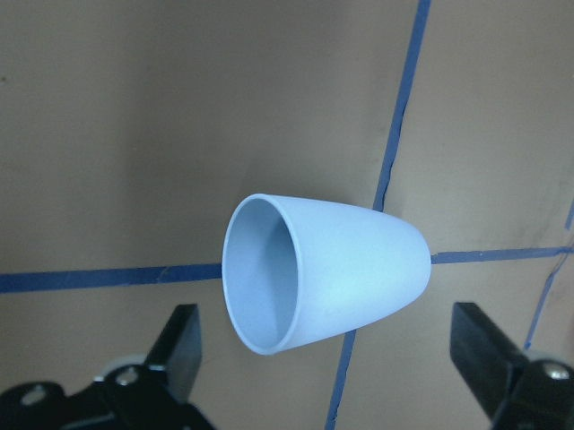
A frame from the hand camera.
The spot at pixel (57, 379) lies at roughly 22.0 centimeters from the camera.
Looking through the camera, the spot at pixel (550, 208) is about 38.5 centimeters away.
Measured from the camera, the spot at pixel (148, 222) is 21.8 centimeters away.
